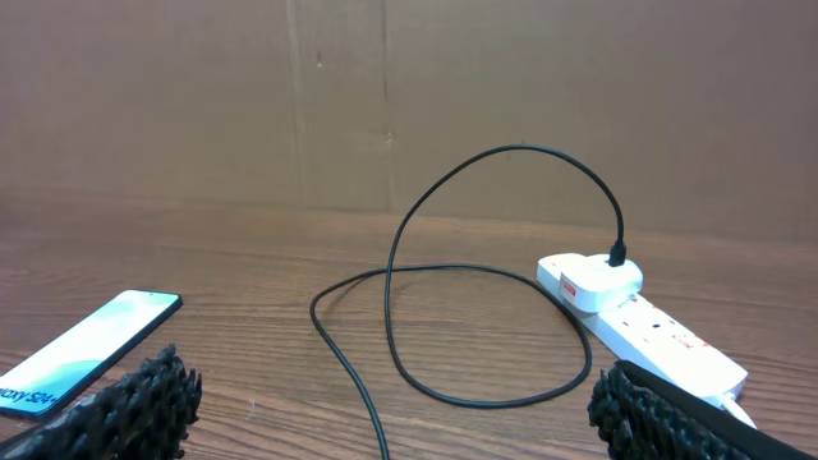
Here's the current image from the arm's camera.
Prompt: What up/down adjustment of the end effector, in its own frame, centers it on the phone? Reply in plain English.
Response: Around 185 millimeters down, I think.

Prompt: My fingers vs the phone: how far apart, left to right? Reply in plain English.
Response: Around 298 millimeters to the left.

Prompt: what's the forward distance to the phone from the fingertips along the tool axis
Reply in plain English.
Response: 178 millimeters ahead.

